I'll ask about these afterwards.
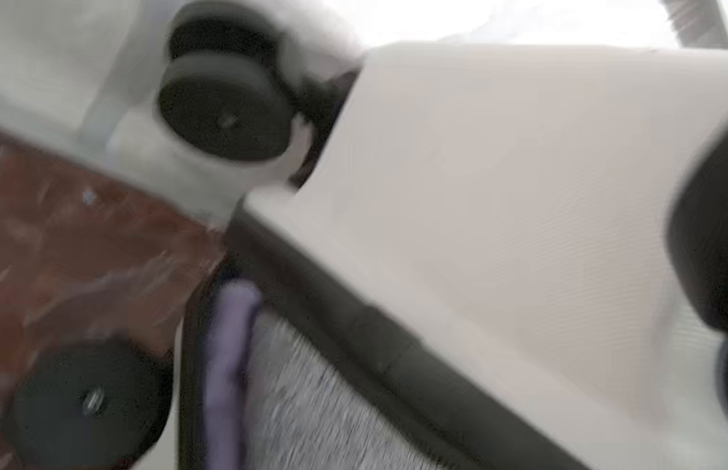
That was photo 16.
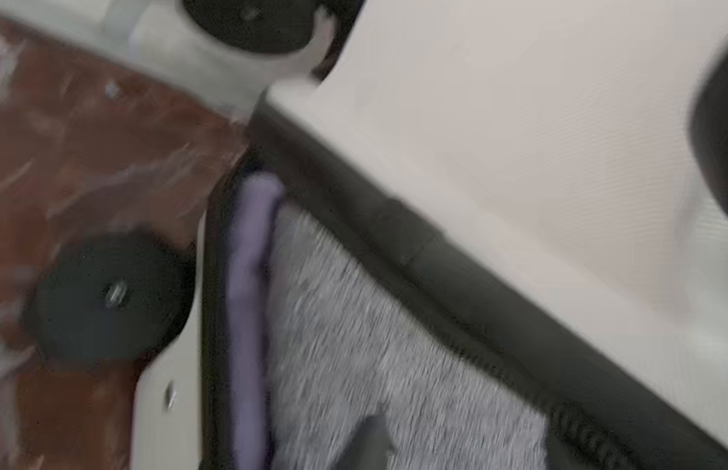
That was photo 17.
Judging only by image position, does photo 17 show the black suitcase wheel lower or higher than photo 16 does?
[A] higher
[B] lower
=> [A] higher
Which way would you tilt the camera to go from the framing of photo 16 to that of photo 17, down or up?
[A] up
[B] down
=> [B] down
